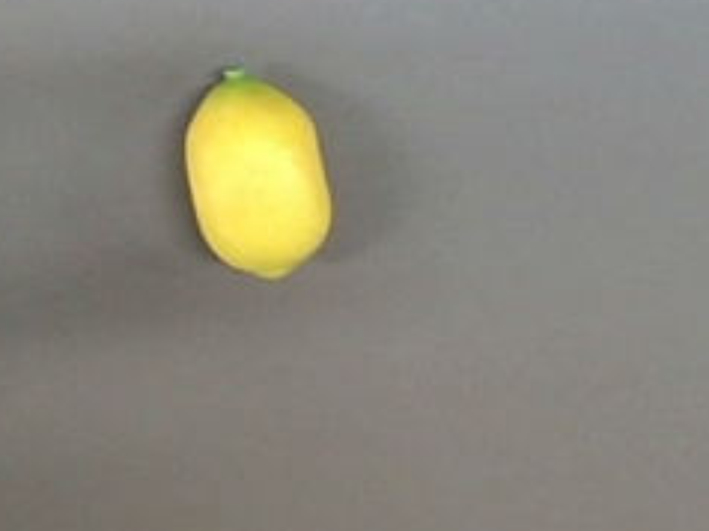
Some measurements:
What's the physical length of the lemon at x=251, y=156? Give it in mm.

95

Determine the physical width of the lemon at x=251, y=156. Give it in mm.

57

Quick one: depth of the lemon at x=251, y=156? Give it in mm.

493

